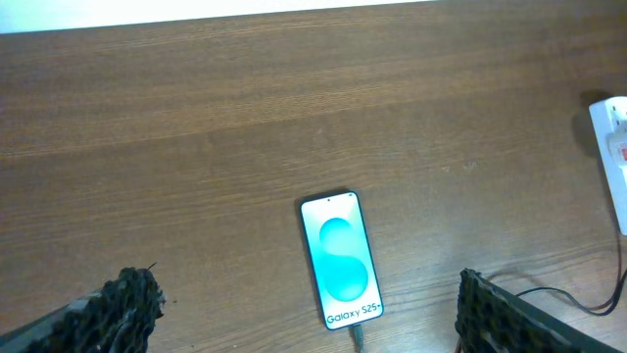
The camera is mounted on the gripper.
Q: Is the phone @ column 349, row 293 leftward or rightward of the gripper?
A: right
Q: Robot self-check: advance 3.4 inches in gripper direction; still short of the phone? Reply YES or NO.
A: YES
